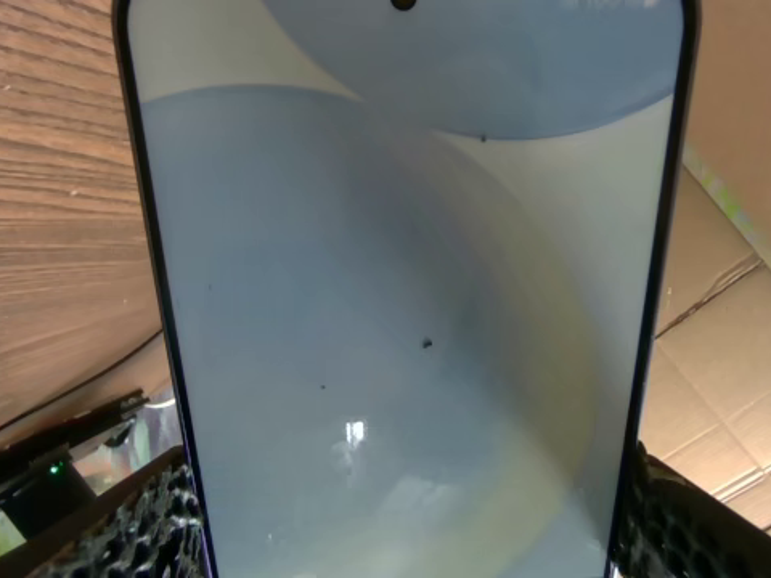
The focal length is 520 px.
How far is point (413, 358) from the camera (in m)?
0.080
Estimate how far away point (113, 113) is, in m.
0.209
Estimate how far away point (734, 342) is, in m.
0.874
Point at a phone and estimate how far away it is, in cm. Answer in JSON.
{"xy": [407, 153], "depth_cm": 7.1}
